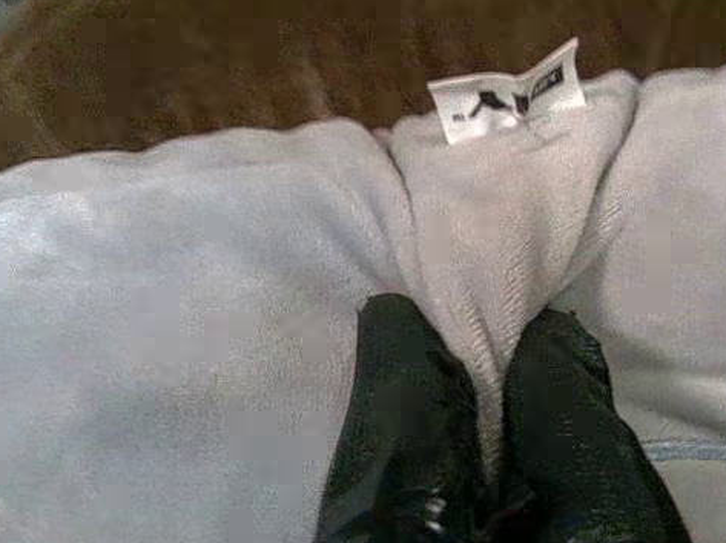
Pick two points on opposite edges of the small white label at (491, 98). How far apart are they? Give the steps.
Real span ≈ 3.3 cm
Edge pixels: (437, 115), (577, 72)
Span in pixels = √((577 − 437)² + (115 − 72)²) = 146 px
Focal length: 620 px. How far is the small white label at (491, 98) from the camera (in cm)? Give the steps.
Distance from the camera = focal length × real span / span in pixels = 620 × 3.3 / 146 = 14.0 cm
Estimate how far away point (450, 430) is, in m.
0.065
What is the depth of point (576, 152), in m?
0.109
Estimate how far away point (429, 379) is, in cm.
7.0
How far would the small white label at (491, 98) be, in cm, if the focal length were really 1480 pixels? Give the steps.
Distance from the camera = focal length × real span / span in pixels = 1480 × 3.3 / 146 = 33.5 cm
